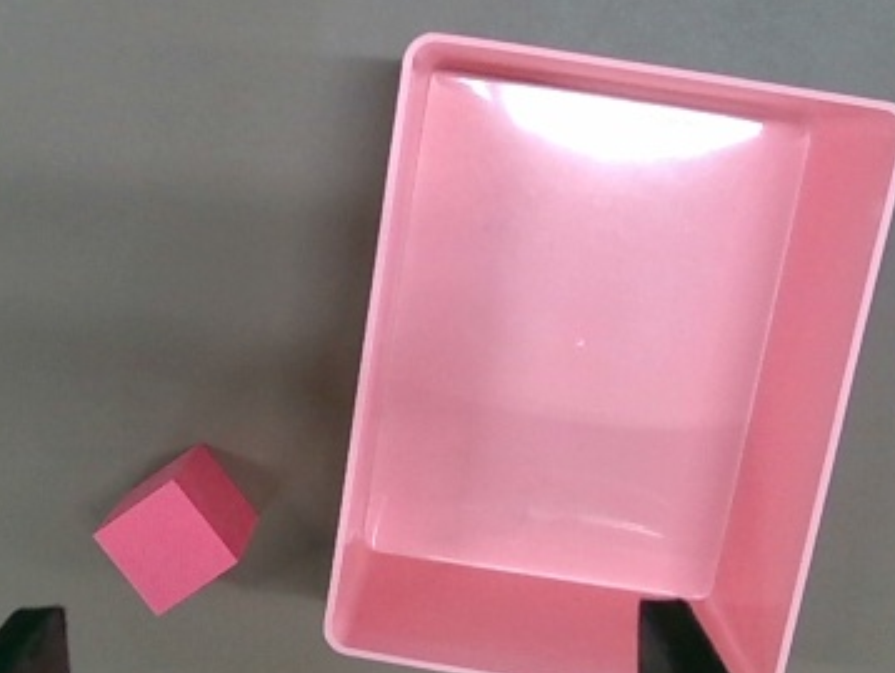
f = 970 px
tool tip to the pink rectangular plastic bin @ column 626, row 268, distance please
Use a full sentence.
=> Right now, the pink rectangular plastic bin @ column 626, row 268 is 42.2 centimetres from the gripper tips.
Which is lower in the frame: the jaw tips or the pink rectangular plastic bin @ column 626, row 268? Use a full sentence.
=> In the frame, the jaw tips appear lower than the pink rectangular plastic bin @ column 626, row 268.
